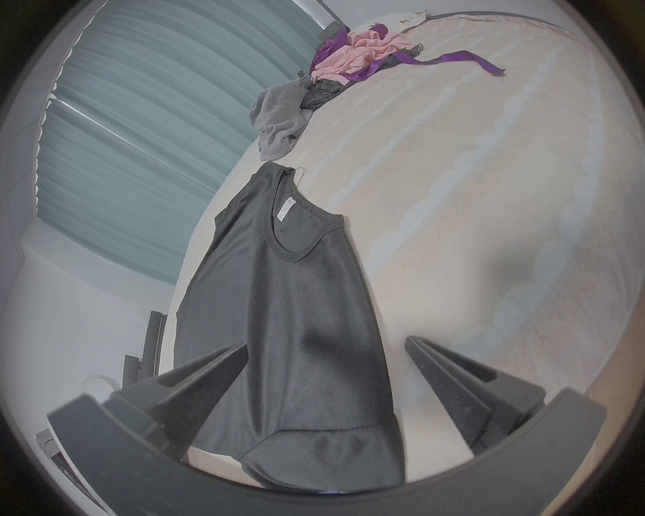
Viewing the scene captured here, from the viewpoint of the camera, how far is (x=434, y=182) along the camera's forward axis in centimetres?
10.1

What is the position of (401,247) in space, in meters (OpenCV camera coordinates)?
(0.050, -0.007, 0.103)

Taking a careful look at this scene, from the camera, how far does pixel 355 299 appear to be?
108 mm

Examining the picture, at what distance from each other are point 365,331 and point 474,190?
0.356 ft

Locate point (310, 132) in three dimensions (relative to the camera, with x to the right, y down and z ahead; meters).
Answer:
(-0.023, -0.251, 0.303)

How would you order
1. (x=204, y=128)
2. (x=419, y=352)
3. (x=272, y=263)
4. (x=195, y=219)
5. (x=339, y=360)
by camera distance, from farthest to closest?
(x=195, y=219) > (x=204, y=128) > (x=272, y=263) > (x=339, y=360) > (x=419, y=352)

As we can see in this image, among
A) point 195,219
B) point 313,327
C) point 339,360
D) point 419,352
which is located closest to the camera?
point 419,352

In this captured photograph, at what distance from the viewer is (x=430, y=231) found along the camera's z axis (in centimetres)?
9.3

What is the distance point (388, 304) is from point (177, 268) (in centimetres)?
292.3

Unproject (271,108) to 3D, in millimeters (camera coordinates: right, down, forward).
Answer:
(-110, -330, 302)

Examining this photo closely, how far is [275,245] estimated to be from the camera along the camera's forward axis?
199mm

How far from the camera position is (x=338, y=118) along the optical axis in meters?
0.246

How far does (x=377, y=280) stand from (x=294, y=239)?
10.4cm

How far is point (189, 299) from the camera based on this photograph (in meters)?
0.426

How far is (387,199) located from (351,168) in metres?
0.068

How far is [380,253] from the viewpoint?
0.112 meters

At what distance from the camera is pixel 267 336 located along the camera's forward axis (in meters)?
0.150

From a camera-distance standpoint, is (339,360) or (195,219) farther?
(195,219)

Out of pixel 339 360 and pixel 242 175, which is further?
pixel 242 175

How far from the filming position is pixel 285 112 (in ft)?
1.045

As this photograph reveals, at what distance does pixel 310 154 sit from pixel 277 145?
108 mm

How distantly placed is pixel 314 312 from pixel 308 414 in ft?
0.236

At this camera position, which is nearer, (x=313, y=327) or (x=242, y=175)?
(x=313, y=327)
